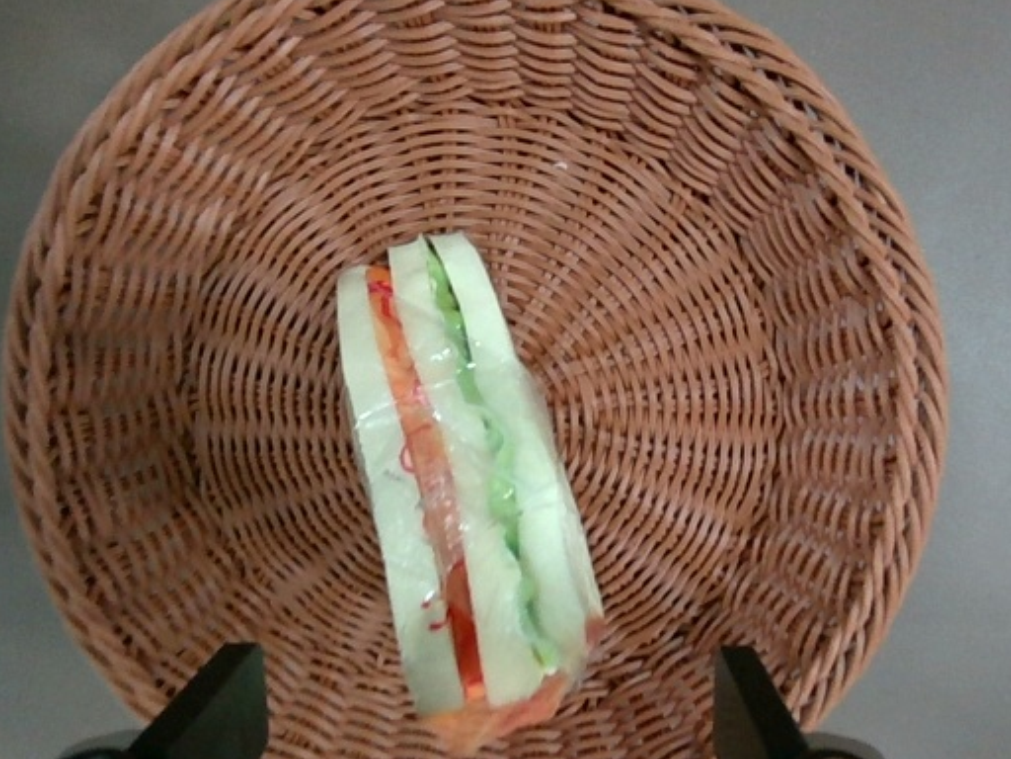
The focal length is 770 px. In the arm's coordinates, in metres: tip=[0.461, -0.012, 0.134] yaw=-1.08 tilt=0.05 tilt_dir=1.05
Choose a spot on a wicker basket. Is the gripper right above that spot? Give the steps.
Wicker basket: at (745, 226)
Going straight down, the gripper lands at: (500, 635)
Gap right in the picture ~ 0.077 m
Gap up in the picture ~ 0.103 m
Picture right, in the arm's axes = (cos(yaw), sin(yaw)) = (cos(-1.08), sin(-1.08)) = (0.471, -0.882)
Picture up, in the arm's axes = (-sin(yaw), cos(yaw)) = (0.882, 0.471)
Move = gap right * picture right + gap up * picture up = 0.077 * (0.471, -0.882) + 0.103 * (0.882, 0.471) = (0.127, -0.019) m
New position = tip + move = (0.461, -0.012) + (0.127, -0.019) = (0.588, -0.031) m
Length of the move = sqrt(0.127**2 + (-0.019)**2) = 0.128 m
Lined up (within 0.02 m)? 0.128 >= 0.02, so no
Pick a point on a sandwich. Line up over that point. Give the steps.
Sandwich: at (468, 503)
Going straight down, the gripper lands at: (500, 635)
Gap right in the picture ~ -0.008 m
Gap up in the picture ~ 0.027 m
Picture right, in the arm's axes = (cos(yaw), sin(yaw)) = (cos(-1.08), sin(-1.08)) = (0.471, -0.882)
Picture up, in the arm's axes = (-sin(yaw), cos(yaw)) = (0.882, 0.471)
Move = gap right * picture right + gap up * picture up = -0.008 * (0.471, -0.882) + 0.027 * (0.882, 0.471) = (0.020, 0.020) m
New position = tip + move = (0.461, -0.012) + (0.020, 0.020) = (0.481, 0.008) m
Length of the move = sqrt(0.020**2 + 0.020**2) = 0.028 m
Lined up to begin with (within 0.02 m)? 0.028 >= 0.02, so no
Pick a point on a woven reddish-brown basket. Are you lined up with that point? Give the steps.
Woven reddish-brown basket: at (745, 285)
Going straight down, the gripper lands at: (500, 635)
Gap right in the picture ~ 0.079 m
Gap up in the picture ~ 0.082 m
Picture right, in the arm's axes = (cos(yaw), sin(yaw)) = (cos(-1.08), sin(-1.08)) = (0.471, -0.882)
Picture up, in the arm's axes = (-sin(yaw), cos(yaw)) = (0.882, 0.471)
Move = gap right * picture right + gap up * picture up = 0.079 * (0.471, -0.882) + 0.082 * (0.882, 0.471) = (0.110, -0.031) m
New position = tip + move = (0.461, -0.012) + (0.110, -0.031) = (0.571, -0.043) m
Length of the move = sqrt(0.110**2 + (-0.031)**2) = 0.114 m
Lined up (within 0.02 m)? 0.114 >= 0.02, so no
